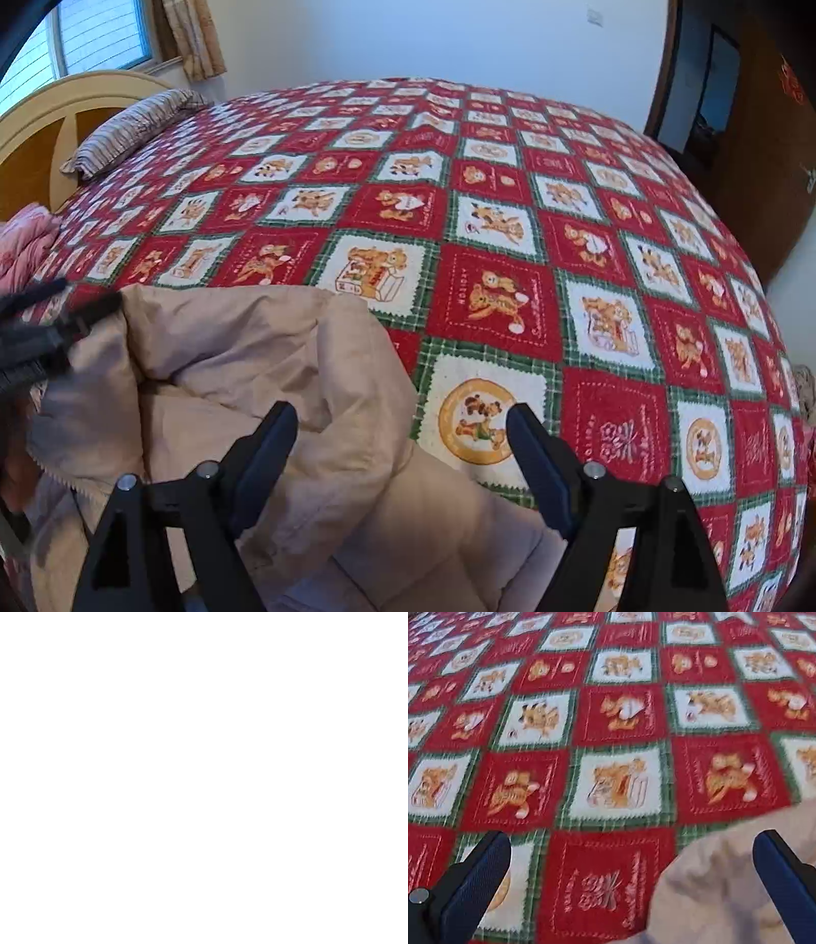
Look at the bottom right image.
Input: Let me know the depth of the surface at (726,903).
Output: Around 17.5 centimetres.
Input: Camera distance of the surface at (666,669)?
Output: Around 36.9 centimetres.
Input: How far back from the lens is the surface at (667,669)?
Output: Around 36.8 centimetres.
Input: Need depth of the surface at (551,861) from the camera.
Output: Around 23.0 centimetres.
